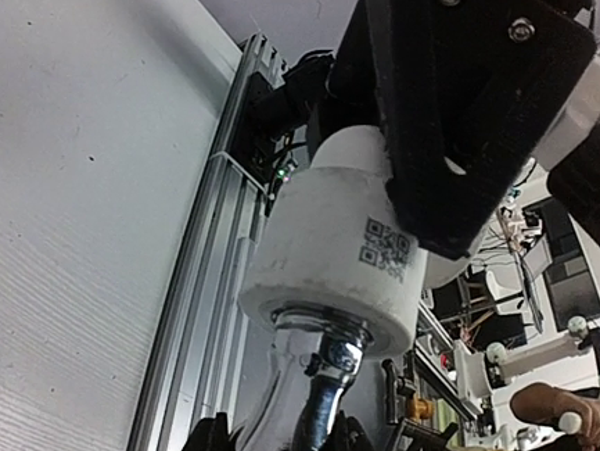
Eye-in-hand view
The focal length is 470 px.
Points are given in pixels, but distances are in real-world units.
dist the spot at 363,222 to the spot at 139,10? Roughly is fine.
Answer: Estimated: 21 in.
In the actual world, the spot at 466,79 is how far from the spot at 387,22? Roughly is fine.
Answer: About 1 in.
The spot at 360,389 is how far from the camera? Roughly is fine.
Answer: Maybe 26 in.
Camera distance of the spot at 363,222? Roughly is fine.
Answer: 4 in from the camera.
Is the spot at 466,79 further back in the scene than the spot at 406,268? Reply YES or NO.
Answer: YES
Which has the lower depth value, the spot at 63,340 or the spot at 139,10?
Answer: Closer: the spot at 63,340
